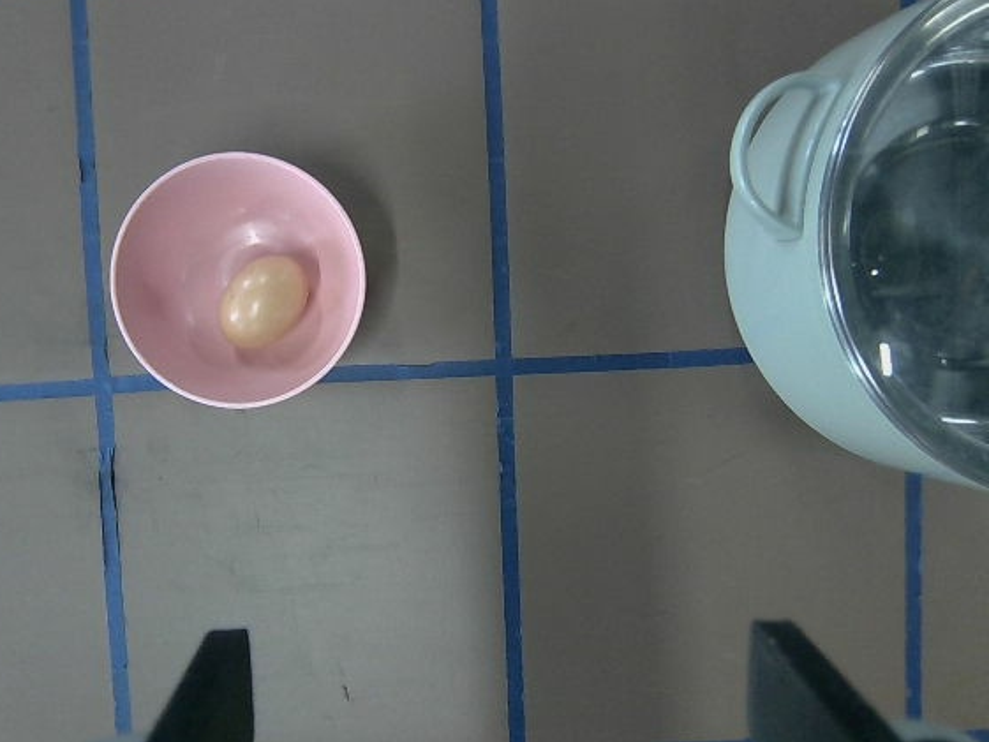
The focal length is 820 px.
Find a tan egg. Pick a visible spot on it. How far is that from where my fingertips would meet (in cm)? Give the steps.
Where the fingertips would meet: at (492, 644), depth ≈ 16.0 cm
Tan egg: at (267, 295), depth ≈ 46.1 cm
Forward = object depth - fingertip depth = 46.1 - 16.0 = 30.1 cm
Right of the fingertips ≈ -10.5 cm
Down from the fingertips ≈ -8.8 cm
Straight-line distance = √(forward² + right² + down²) = √(30.1² + (-10.5)² + (-8.8)²) = 33.1 cm
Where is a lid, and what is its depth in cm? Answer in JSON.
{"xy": [905, 212], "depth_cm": 43.5}
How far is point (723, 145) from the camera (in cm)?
47.3
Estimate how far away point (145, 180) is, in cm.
48.0
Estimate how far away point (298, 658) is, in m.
0.493
